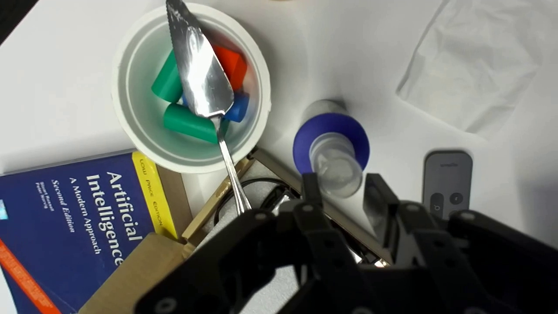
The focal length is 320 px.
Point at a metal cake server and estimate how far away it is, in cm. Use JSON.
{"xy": [206, 85], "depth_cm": 29.5}
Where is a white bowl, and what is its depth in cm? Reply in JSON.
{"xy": [186, 155], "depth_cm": 31.9}
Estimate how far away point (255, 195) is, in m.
0.358
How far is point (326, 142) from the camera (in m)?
0.191
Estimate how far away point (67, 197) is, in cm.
36.1
